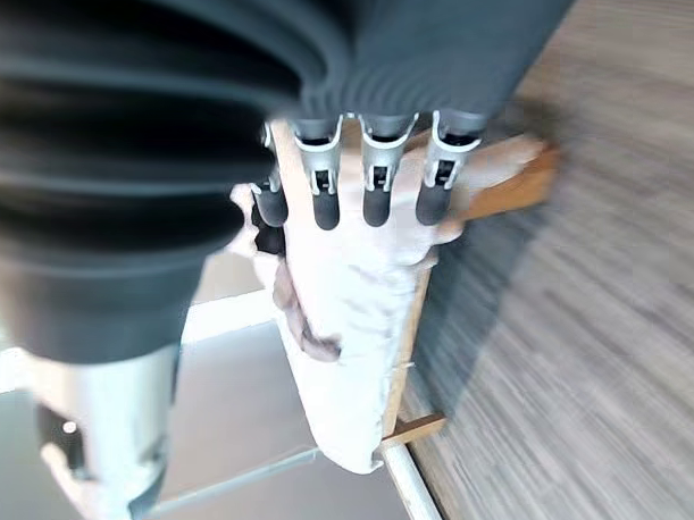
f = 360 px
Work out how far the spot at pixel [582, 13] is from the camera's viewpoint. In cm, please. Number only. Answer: 64.6
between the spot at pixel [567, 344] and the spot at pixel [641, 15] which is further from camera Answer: spot at pixel [567, 344]
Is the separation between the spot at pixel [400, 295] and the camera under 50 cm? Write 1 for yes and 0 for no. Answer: 0
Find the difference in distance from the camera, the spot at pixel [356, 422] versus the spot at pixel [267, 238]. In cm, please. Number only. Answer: 34.2
